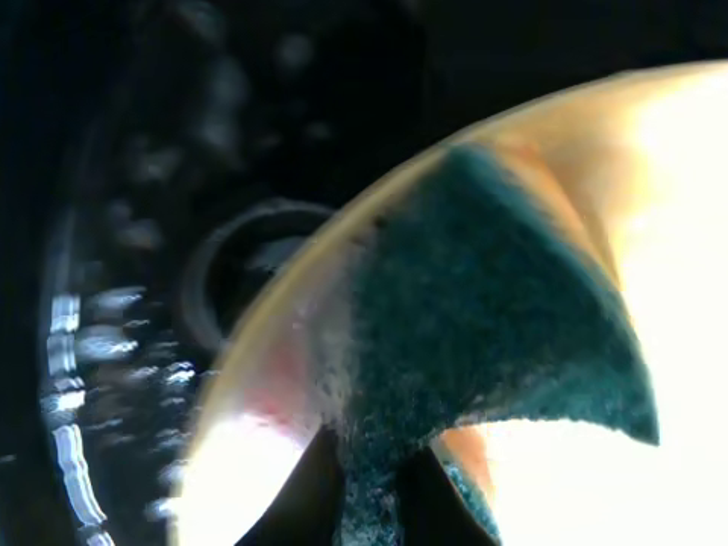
**Question:** For this image, determine the depth of pixel [55, 291]. Tell me briefly.
**Answer:** Roughly 90 mm.

**Question:** How much distance separates the camera from pixel [684, 329]? Answer in a sentence.
**Answer:** It's about 108 mm away.

**Question:** What's the straight distance from pixel [684, 329] over to pixel [706, 82]? Answer in a sentence.
**Answer:** The distance is about 52 mm.

**Question:** depth of pixel [290, 135]
Answer in a sentence.
**Answer:** It's 84 mm away.

**Question:** Estimate how far from the lens pixel [131, 293] is. Tell me briefly.
**Answer:** Close to 91 mm.

